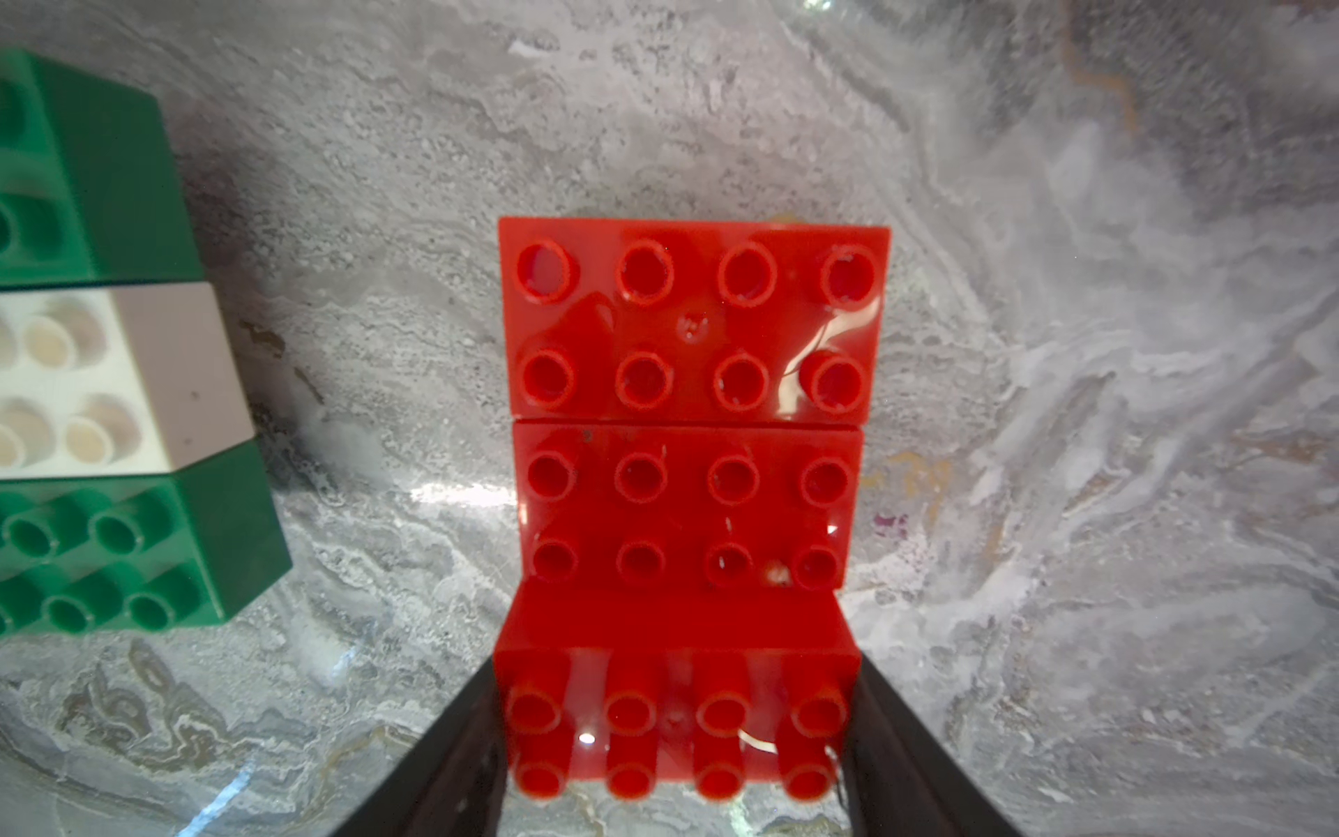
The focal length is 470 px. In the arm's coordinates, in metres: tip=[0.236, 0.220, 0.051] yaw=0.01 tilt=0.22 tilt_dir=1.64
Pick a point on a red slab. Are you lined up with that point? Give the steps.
Red slab: pixel (653, 687)
Going straight down, the gripper lands at: (673, 678)
Gap right in the picture ≈ -0.003 m
Gap up in the picture ≈ 0.010 m
Picture right, in the arm's axes = (cos(yaw), sin(yaw)) = (cos(0.01), sin(0.01)) = (1.000, 0.010)
Picture up, in the arm's axes = (-sin(yaw), cos(yaw)) = (-0.010, 1.000)
Move = gap right × picture right + gap up × picture up = -0.003 × (1.000, 0.010) + 0.010 × (-0.010, 1.000) = (-0.003, 0.010) m
Target = tip + move = (0.236, 0.220) + (-0.003, 0.010) = (0.233, 0.230) m
Distance to move = √((-0.003)² + 0.010²) = 0.010 m
Lined up (within 0.02 m)? 0.010 < 0.02, so yes
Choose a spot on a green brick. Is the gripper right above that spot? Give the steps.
Green brick: pixel (150, 553)
Going straight down, the gripper lands at: (673, 678)
Gap right in the picture ≈ -0.102 m
Gap up in the picture ≈ 0.024 m
Picture right, in the arm's axes = (cos(yaw), sin(yaw)) = (cos(0.01), sin(0.01)) = (1.000, 0.010)
Picture up, in the arm's axes = (-sin(yaw), cos(yaw)) = (-0.010, 1.000)
Move = gap right × picture right + gap up × picture up = -0.102 × (1.000, 0.010) + 0.024 × (-0.010, 1.000) = (-0.102, 0.023) m
Target = tip + move = (0.236, 0.220) + (-0.102, 0.023) = (0.134, 0.243) m
Distance to move = √((-0.102)² + 0.023²) = 0.105 m
Lined up (within 0.02 m)? 0.105 ≥ 0.02, so no
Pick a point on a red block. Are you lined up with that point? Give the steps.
Red block: pixel (667, 321)
Going straight down, the gripper lands at: (673, 678)
Gap right in the picture ≈ -0.001 m
Gap up in the picture ≈ 0.067 m
Picture right, in the arm's axes = (cos(yaw), sin(yaw)) = (cos(0.01), sin(0.01)) = (1.000, 0.010)
Picture up, in the arm's axes = (-sin(yaw), cos(yaw)) = (-0.010, 1.000)
Move = gap right × picture right + gap up × picture up = -0.001 × (1.000, 0.010) + 0.067 × (-0.010, 1.000) = (-0.002, 0.067) m
Target = tip + move = (0.236, 0.220) + (-0.002, 0.067) = (0.234, 0.287) m
Distance to move = √((-0.002)² + 0.067²) = 0.067 m
Lined up (within 0.02 m)? 0.067 ≥ 0.02, so no
